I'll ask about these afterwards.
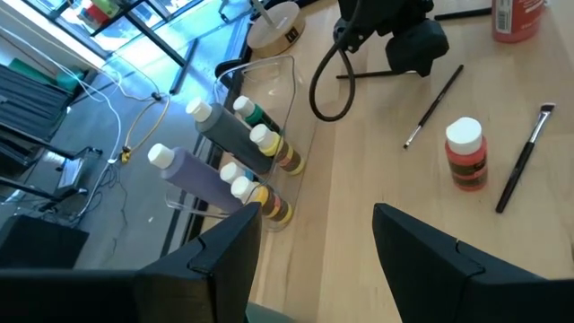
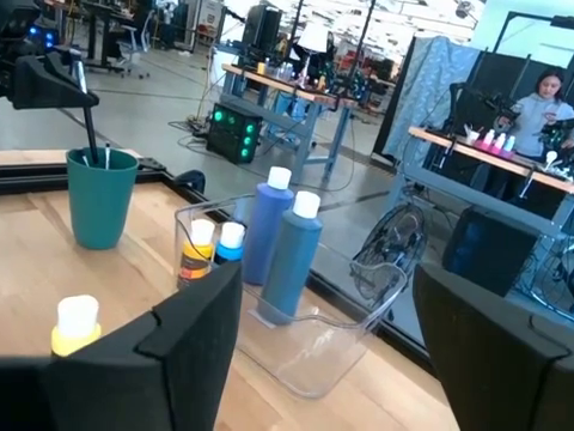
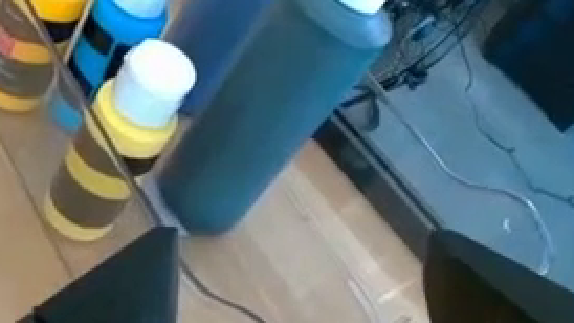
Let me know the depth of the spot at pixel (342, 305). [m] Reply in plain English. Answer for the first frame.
Looks like 0.33 metres.
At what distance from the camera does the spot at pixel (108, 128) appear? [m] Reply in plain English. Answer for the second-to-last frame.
Around 3.70 metres.
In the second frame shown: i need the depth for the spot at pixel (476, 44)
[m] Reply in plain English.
Estimated at 3.79 metres.
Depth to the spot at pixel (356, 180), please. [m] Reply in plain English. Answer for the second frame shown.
Depth: 4.24 metres.
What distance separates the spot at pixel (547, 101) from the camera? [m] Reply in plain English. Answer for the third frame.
2.70 metres.
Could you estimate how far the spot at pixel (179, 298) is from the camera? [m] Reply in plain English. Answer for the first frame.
About 0.05 metres from the camera.
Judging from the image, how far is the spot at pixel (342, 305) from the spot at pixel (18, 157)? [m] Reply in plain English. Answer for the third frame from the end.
That's roughly 4.65 metres.
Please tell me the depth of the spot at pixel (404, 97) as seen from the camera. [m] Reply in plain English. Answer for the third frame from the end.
I'd estimate 0.41 metres.
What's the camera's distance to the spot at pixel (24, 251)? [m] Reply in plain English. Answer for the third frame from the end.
It's 2.07 metres away.
